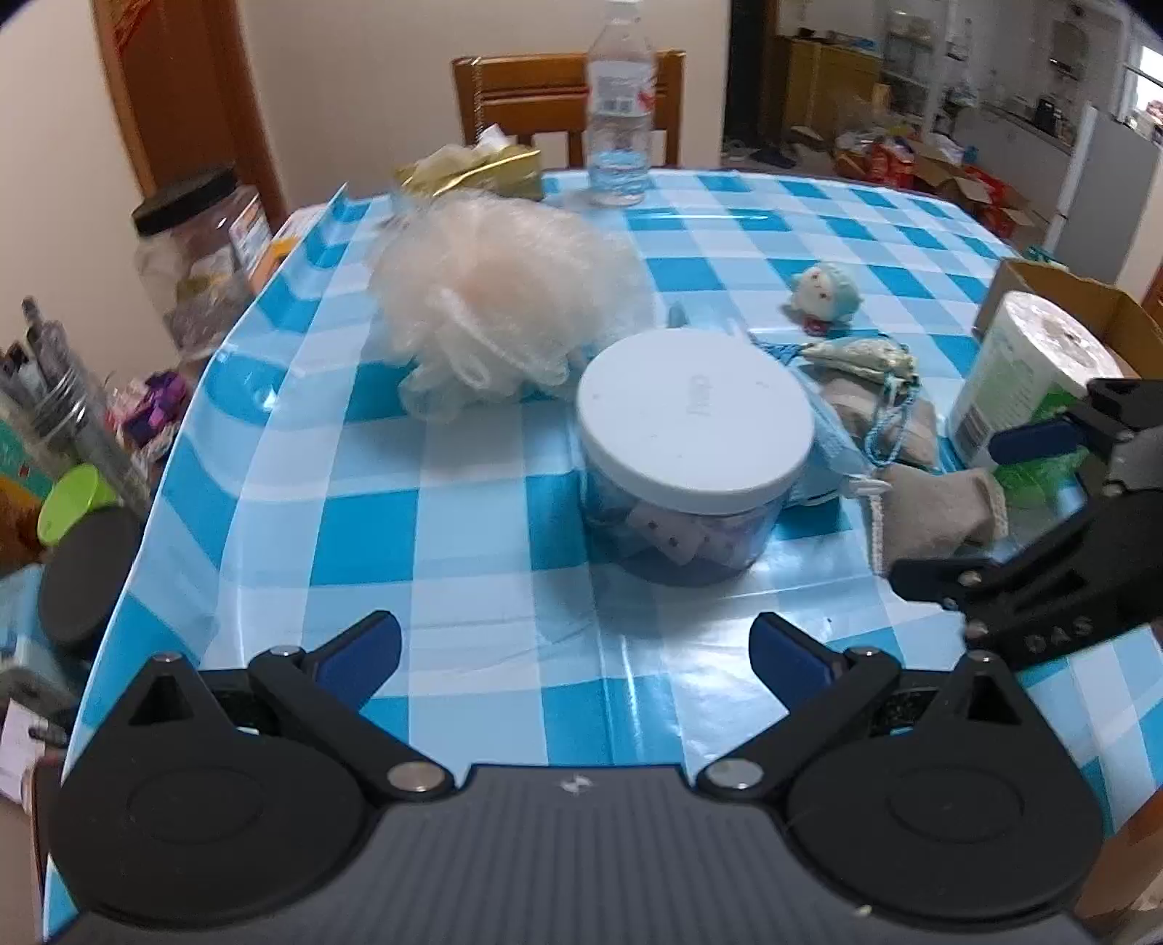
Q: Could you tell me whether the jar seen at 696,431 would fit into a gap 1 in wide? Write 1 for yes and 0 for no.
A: 0
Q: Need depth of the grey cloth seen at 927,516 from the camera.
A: 9.2 in
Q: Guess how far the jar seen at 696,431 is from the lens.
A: 8.0 in
